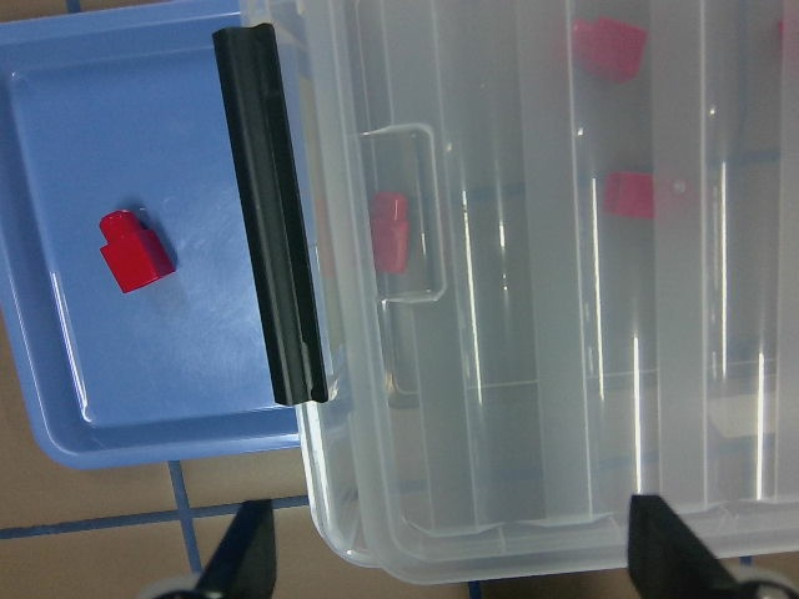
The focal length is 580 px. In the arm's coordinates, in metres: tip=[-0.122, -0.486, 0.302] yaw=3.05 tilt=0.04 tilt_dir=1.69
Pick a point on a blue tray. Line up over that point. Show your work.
Blue tray: at (154, 373)
Spot straight below the gripper: (418, 317)
Offset right in the image ~ -0.213 m
Offset up in the image ~ -0.041 m
Image right, in the arm's axes = (cos(yaw), sin(yaw)) = (cos(3.05), sin(3.05)) = (-0.996, 0.091)
Image up, in the arm's axes = (-sin(yaw), cos(yaw)) = (-0.091, -0.996)
Move = offset right * image right + offset up * image up = -0.213 * (-0.996, 0.091) + (-0.041) * (-0.091, -0.996) = (0.216, 0.021) m
New position = tip + move = (-0.122, -0.486) + (0.216, 0.021) = (0.094, -0.465) m
Distance to move = sqrt(0.216**2 + 0.021**2) = 0.217 m
Lined up to begin with (within 0.02 m)? 0.217 >= 0.02, so no
